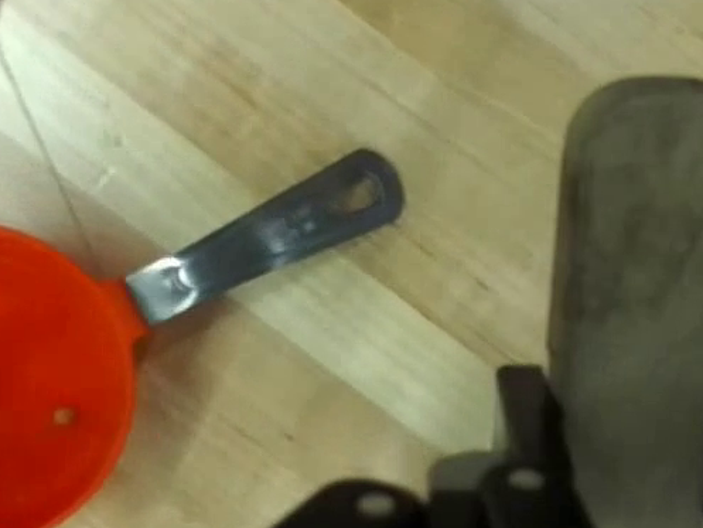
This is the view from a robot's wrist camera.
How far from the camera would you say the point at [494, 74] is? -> 27.7 centimetres
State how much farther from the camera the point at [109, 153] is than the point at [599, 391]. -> 12.6 centimetres
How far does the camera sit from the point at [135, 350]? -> 27.3 centimetres
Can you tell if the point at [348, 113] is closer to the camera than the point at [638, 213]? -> No
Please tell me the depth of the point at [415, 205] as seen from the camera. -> 27.6 centimetres
